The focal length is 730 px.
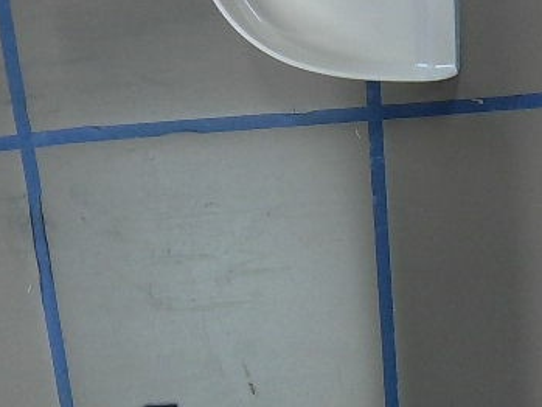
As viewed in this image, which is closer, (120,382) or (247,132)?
(247,132)

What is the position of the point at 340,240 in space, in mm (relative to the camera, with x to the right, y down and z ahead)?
(50, 26, 512)

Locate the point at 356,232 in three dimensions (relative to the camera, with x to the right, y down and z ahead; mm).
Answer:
(60, 20, 511)

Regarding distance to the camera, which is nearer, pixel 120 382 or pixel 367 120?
pixel 367 120

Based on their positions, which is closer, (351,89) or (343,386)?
(351,89)

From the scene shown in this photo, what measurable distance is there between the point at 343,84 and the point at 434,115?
0.065 metres

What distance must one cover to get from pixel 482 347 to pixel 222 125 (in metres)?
0.245

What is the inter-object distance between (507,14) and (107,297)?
0.341m

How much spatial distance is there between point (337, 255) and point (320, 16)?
16.4 cm

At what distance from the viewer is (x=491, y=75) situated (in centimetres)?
48.4

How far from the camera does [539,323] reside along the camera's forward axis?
50.7 cm

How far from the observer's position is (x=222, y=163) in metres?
0.512

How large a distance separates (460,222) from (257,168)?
0.485 feet

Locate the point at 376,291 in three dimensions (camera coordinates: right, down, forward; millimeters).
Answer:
(76, 63, 516)

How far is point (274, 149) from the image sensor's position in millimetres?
507

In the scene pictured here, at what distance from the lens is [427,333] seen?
517mm

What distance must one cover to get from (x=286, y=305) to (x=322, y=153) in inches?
4.45

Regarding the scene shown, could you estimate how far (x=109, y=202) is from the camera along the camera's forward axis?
525 millimetres

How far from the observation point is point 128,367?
0.544m

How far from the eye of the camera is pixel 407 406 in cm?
52.7

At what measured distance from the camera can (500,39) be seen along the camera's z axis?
479 mm
